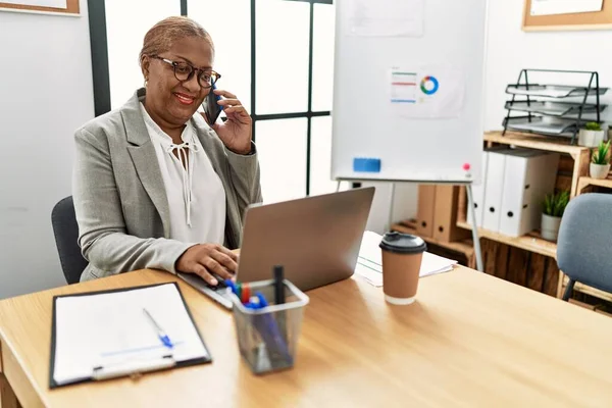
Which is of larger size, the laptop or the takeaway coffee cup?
laptop

